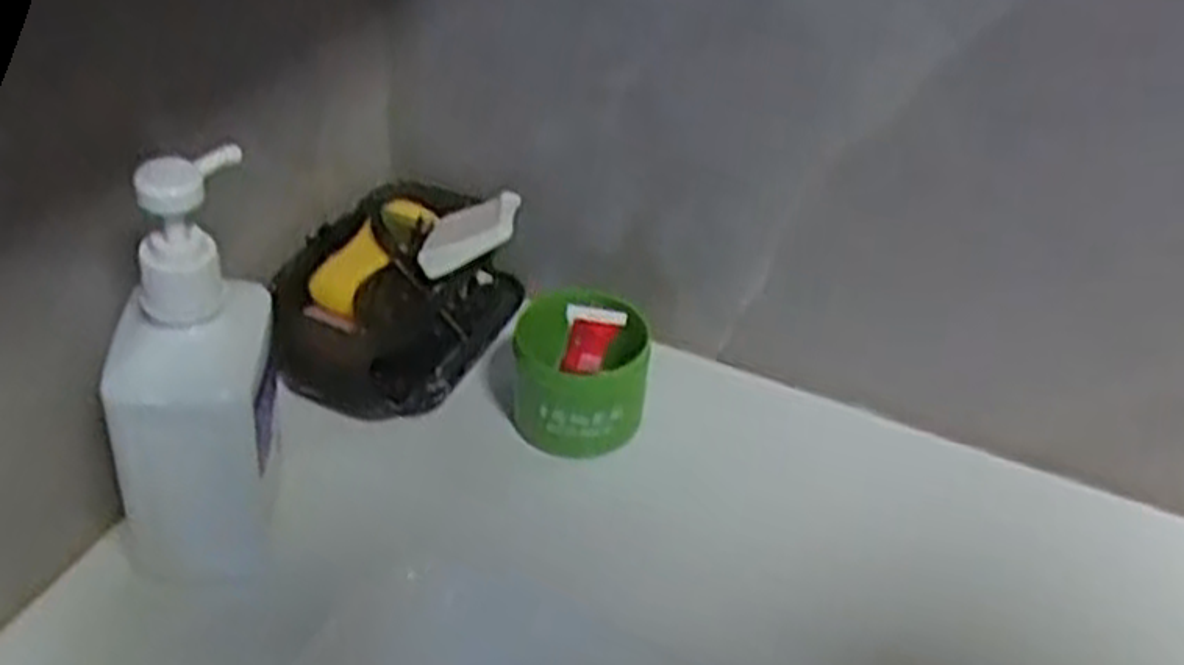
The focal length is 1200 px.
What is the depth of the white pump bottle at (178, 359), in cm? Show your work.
Edges: (173, 156), (201, 579)
Actual span ≈ 17.9 cm
Span in pixels = √((201 − 173)² + (579 − 156)²) = 424 px
Depth = focal length × actual span ÷ span in pixels = 1200 × 17.9 ÷ 424 = 50.7 cm
